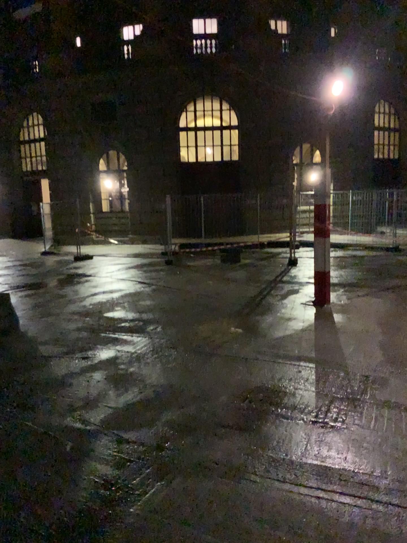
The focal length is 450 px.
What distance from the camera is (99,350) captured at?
15.4 ft

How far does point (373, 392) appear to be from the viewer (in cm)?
353

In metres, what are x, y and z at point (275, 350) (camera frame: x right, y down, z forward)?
(0.74, 0.86, 4.61)

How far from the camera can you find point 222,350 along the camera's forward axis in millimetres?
4664

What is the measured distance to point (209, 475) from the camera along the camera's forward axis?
97.5 inches

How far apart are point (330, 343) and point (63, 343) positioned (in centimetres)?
288

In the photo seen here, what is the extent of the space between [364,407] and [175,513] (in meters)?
1.72

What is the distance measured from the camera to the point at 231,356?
14.7ft

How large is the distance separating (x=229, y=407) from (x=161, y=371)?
0.97m

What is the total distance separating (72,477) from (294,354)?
260cm

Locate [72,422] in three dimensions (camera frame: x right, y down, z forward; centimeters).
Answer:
(-90, 108, 312)

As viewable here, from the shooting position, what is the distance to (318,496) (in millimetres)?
2270

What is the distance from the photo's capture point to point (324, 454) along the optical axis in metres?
2.66

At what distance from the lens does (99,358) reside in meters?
4.46

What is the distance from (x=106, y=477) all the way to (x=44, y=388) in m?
1.52

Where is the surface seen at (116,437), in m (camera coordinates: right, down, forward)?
(-0.55, 1.10, 2.90)

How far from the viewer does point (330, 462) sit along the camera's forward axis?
8.42ft
